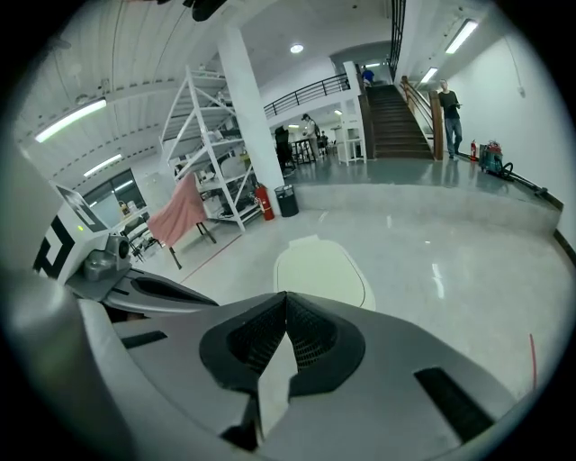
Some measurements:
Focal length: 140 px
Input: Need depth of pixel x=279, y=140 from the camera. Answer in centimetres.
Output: About 286cm
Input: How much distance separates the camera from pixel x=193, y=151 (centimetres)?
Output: About 228cm
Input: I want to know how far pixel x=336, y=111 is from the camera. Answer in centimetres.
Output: About 557cm
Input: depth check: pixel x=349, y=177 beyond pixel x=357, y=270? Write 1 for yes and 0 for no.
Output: 1
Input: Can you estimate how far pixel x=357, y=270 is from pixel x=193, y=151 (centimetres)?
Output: About 336cm
